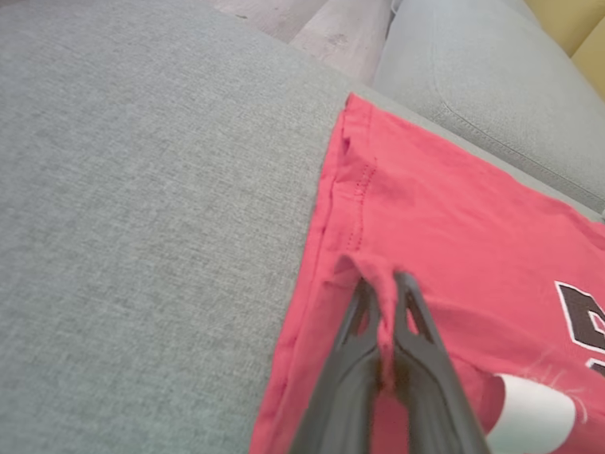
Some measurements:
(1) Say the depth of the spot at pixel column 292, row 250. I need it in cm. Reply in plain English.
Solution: 16.7 centimetres or so.
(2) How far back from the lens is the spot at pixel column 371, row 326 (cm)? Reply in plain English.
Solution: The depth is 8.2 centimetres.
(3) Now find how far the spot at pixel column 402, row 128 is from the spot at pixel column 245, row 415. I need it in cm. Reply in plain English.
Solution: Close to 21.1 centimetres.
